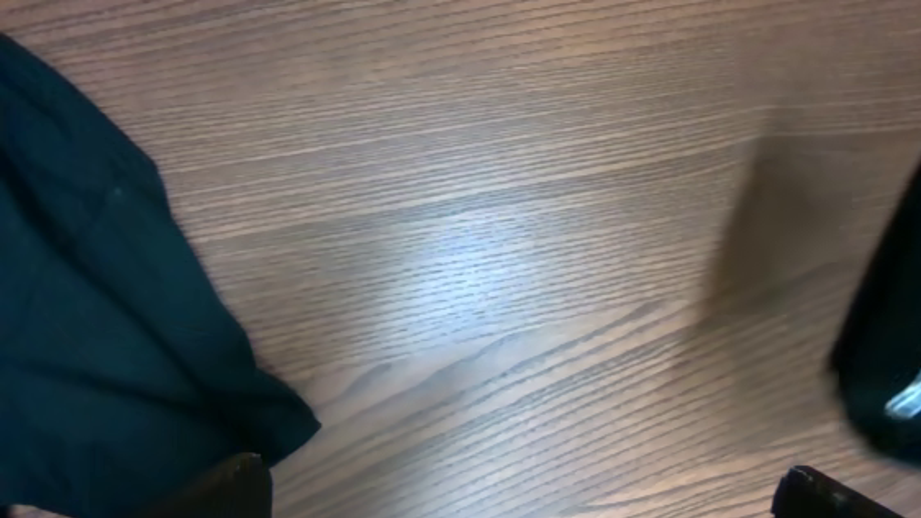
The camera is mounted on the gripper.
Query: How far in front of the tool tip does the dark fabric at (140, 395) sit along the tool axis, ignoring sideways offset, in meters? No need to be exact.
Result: I'd say 0.15 m.
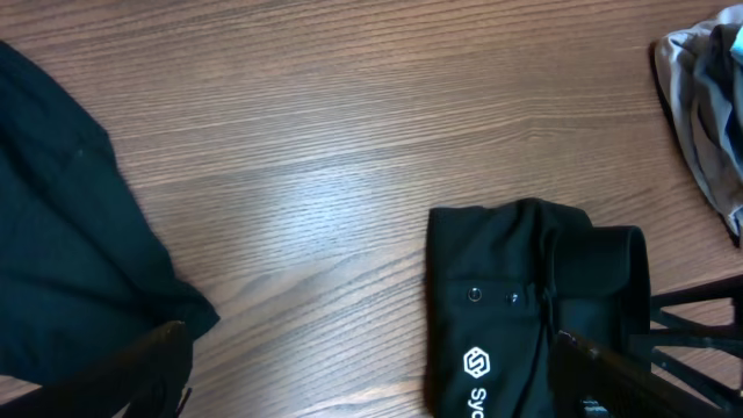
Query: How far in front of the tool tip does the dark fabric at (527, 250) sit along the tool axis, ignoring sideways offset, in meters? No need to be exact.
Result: I'd say 0.23 m.
